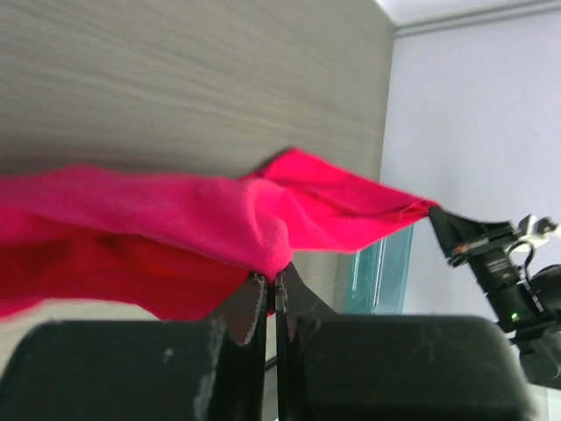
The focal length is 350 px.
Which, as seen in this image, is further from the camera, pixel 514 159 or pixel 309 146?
pixel 514 159

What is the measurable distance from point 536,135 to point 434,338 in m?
0.91

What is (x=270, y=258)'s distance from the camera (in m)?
0.13

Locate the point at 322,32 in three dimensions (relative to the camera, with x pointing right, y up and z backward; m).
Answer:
(0.070, 0.309, -0.586)

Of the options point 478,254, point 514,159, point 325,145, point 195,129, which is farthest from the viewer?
point 514,159

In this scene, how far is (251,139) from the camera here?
18.83 inches

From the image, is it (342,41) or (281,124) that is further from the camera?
(342,41)

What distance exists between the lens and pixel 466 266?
2.747ft

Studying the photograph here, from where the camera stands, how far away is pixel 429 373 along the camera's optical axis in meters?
0.03

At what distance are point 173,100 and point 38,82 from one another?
0.421 ft

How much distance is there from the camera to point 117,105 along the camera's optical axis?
1.053 ft

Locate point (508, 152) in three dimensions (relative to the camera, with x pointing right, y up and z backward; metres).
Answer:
(0.513, 0.136, -0.769)

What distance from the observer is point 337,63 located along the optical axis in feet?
2.11

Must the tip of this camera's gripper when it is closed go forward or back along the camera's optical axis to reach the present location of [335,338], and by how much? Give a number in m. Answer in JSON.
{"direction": "back", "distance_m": 0.115}

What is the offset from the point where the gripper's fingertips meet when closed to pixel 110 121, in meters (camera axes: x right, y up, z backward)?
(-0.156, 0.103, -0.169)

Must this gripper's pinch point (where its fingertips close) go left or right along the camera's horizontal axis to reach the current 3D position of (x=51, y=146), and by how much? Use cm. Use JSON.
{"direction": "left", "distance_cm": 18.7}

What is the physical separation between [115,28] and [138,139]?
100 mm

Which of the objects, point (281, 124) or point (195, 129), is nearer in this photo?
point (195, 129)

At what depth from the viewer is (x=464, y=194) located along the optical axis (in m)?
0.83

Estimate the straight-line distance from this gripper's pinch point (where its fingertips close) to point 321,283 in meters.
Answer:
0.57

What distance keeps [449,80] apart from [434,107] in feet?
0.23

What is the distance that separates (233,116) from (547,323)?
0.51 m

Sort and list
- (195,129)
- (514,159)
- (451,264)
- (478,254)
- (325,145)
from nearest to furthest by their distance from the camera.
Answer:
(195,129) → (478,254) → (451,264) → (325,145) → (514,159)

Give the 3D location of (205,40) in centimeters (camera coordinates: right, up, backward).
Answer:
(-8.7, 19.7, -39.3)

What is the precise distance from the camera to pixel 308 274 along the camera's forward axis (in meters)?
0.65

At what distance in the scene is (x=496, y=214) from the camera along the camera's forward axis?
0.79 metres

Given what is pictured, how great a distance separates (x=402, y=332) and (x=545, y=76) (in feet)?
3.05
